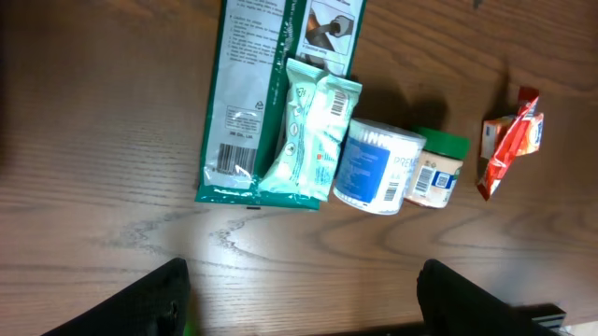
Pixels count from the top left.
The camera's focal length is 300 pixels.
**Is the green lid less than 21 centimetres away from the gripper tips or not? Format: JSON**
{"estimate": false}

